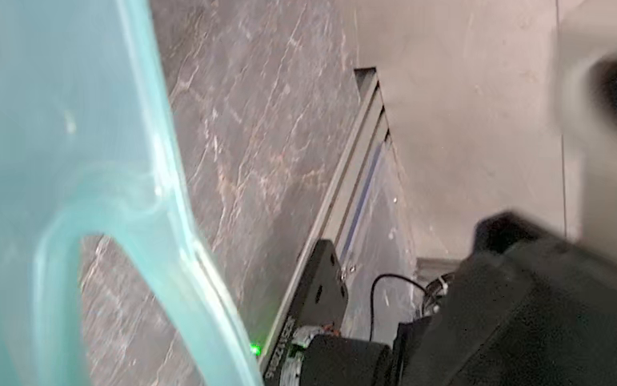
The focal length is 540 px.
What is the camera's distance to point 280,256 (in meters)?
0.373

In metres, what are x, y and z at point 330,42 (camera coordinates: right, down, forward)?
(0.018, -0.125, 0.463)

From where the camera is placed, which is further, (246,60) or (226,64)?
(246,60)

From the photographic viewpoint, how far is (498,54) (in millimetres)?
534

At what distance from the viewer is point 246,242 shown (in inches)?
13.00

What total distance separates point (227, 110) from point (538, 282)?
0.209m

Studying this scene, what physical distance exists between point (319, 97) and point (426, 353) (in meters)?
0.326

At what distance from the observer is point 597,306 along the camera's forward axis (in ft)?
0.423

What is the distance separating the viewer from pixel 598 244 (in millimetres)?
144

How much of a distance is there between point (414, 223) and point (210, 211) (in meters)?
0.437

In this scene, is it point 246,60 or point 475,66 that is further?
point 475,66

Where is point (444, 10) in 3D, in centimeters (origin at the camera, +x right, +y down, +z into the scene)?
(12.9, -16.7, 52.0)

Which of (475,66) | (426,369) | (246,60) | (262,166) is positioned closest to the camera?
(426,369)

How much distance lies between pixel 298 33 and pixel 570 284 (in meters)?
0.305

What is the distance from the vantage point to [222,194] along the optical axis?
306 mm

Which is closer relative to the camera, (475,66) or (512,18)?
(512,18)

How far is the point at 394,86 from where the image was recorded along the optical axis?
58.2 centimetres

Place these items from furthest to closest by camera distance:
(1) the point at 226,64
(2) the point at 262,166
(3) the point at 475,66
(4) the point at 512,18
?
1. (3) the point at 475,66
2. (4) the point at 512,18
3. (2) the point at 262,166
4. (1) the point at 226,64

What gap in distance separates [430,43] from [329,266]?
251mm

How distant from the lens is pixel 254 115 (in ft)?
1.110

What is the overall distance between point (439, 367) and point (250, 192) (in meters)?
0.220

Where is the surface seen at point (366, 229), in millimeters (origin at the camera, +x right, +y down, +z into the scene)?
(52, 30, 530)

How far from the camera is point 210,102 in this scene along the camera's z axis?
11.44 inches
